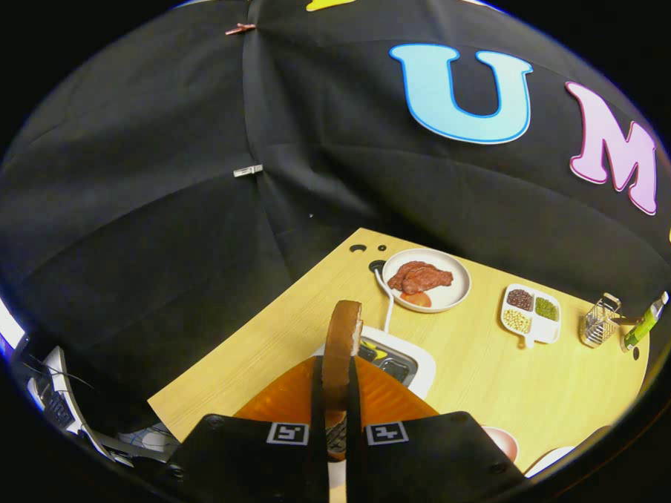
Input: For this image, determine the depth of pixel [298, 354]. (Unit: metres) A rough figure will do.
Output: Its depth is about 0.39 metres.
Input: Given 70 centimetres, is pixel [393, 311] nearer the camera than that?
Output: Yes
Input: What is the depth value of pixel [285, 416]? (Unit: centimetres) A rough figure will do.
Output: It's about 7 centimetres away.
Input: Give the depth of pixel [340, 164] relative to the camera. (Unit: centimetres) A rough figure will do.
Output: Somewhere near 69 centimetres.
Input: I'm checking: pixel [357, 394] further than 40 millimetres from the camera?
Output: Yes
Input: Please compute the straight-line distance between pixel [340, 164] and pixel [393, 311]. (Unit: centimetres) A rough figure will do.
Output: I get 51 centimetres.
